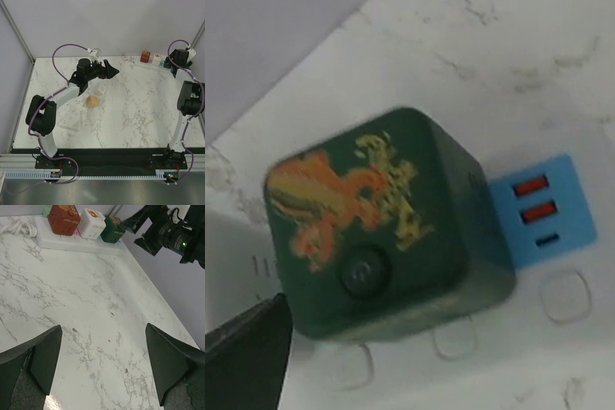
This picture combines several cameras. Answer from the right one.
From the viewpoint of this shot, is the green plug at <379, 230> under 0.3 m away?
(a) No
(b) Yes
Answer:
(b) Yes
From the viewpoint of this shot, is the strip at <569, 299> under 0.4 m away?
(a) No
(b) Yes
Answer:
(b) Yes
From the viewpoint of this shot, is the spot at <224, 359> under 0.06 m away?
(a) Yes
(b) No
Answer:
(b) No
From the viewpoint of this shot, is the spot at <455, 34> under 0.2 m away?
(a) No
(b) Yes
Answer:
(a) No
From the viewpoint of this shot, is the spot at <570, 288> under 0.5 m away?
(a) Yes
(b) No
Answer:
(a) Yes
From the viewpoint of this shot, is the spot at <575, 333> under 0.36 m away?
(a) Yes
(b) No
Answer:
(a) Yes
